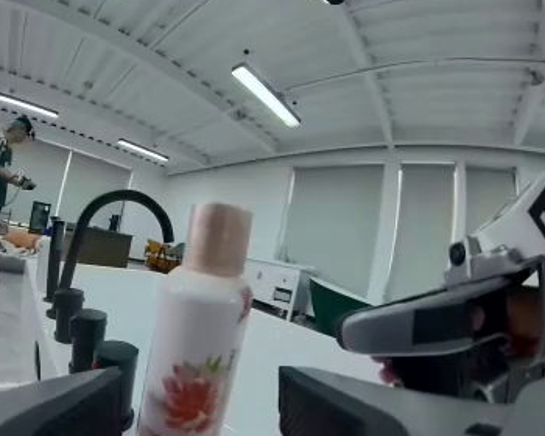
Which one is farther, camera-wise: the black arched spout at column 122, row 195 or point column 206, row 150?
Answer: Point column 206, row 150
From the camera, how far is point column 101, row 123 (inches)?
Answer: Approx. 159.3 inches
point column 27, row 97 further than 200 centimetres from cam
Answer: Yes
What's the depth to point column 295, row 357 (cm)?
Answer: Approx. 51.4 centimetres
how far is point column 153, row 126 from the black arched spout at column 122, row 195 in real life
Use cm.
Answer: Approx. 486.4 centimetres
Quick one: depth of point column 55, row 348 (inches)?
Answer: Approx. 8.8 inches
